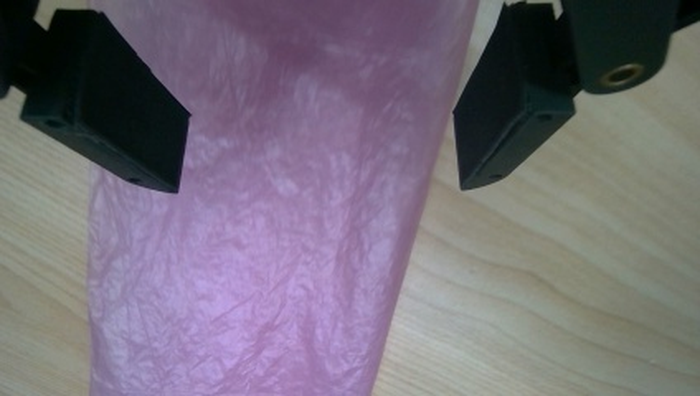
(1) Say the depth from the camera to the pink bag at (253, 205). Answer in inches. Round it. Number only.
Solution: 5
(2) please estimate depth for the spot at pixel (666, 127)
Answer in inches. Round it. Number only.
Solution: 5
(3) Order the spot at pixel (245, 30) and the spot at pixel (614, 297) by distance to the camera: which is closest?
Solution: spot at pixel (245, 30)
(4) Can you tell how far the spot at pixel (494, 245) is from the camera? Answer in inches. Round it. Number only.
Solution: 6
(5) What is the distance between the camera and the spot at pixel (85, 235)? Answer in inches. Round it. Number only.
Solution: 6
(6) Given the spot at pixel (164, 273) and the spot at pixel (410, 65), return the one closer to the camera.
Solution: spot at pixel (410, 65)
